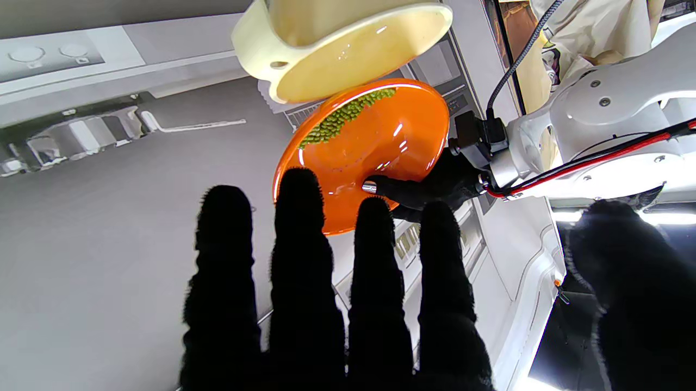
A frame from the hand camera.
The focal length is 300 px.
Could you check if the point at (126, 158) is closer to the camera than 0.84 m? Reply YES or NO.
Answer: YES
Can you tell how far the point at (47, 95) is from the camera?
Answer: About 0.338 m from the camera.
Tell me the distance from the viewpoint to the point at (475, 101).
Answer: Depth: 1.097 m.
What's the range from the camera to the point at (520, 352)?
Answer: Depth: 0.932 m.
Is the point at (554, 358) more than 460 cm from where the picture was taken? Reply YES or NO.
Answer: NO
